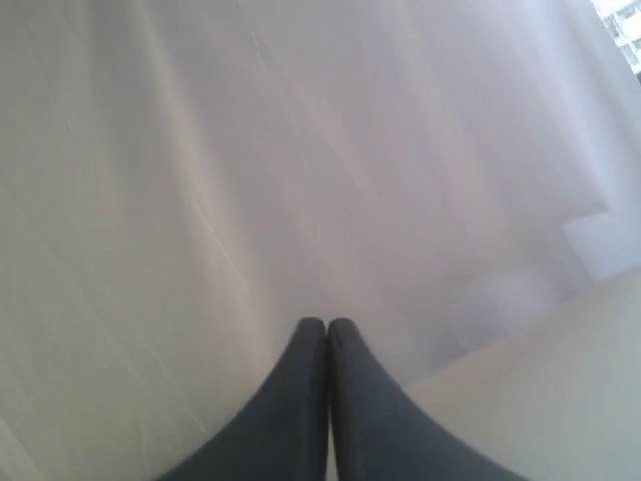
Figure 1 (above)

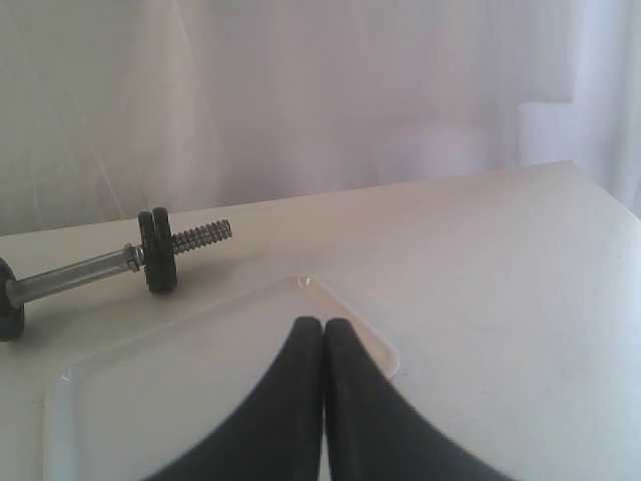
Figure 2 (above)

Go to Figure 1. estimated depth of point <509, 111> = 70.3 cm.
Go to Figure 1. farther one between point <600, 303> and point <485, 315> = Point <485, 315>.
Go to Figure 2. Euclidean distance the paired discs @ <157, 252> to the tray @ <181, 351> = 11.1 cm.
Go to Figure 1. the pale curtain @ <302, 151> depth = 70.9 cm.
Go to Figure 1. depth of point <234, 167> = 71.0 cm.
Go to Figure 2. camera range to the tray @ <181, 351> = 47.7 cm.
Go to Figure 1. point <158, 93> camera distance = 70.5 cm.
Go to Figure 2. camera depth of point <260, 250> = 62.6 cm.
